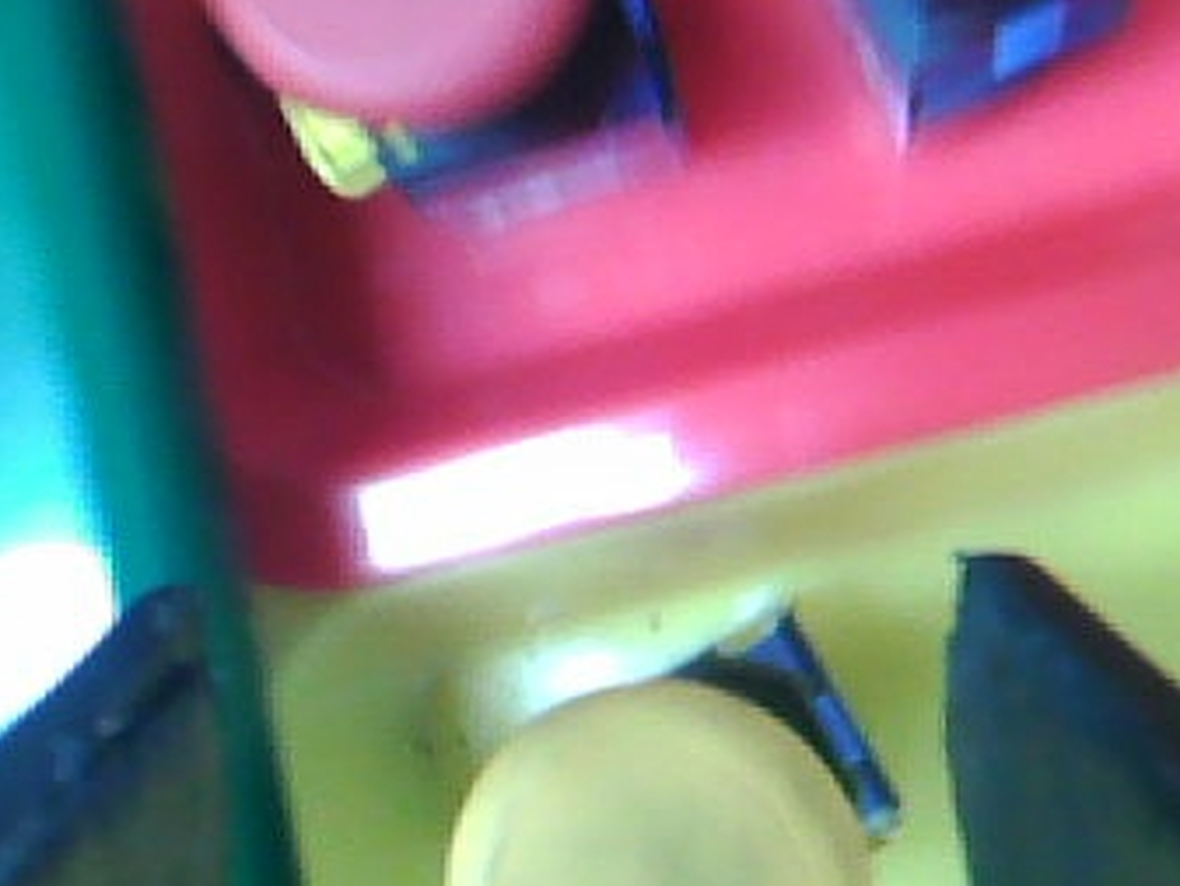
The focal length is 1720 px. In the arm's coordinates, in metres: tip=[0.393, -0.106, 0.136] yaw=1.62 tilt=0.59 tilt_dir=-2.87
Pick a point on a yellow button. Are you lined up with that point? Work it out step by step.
Yellow button: at (660, 873)
Where the gripper would land: (677, 683)
Gap right in the image ≈ -0.003 m
Gap up in the image ≈ -0.017 m
Image right, in the arm's axes = (cos(yaw), sin(yaw)) = (cos(1.62), sin(1.62)) = (-0.049, 0.999)
Image up, in the arm's axes = (-sin(yaw), cos(yaw)) = (-0.999, -0.049)
Move = gap right × image right + gap up × image up = -0.003 × (-0.049, 0.999) + (-0.017) × (-0.999, -0.049) = (0.017, -0.002) m
New position = tip + move = (0.393, -0.106) + (0.017, -0.002) = (0.410, -0.108) m
Length of the move = √(0.017² + (-0.002)²) = 0.017 m
Lined up (within 0.02 m)? 0.017 < 0.02, so yes
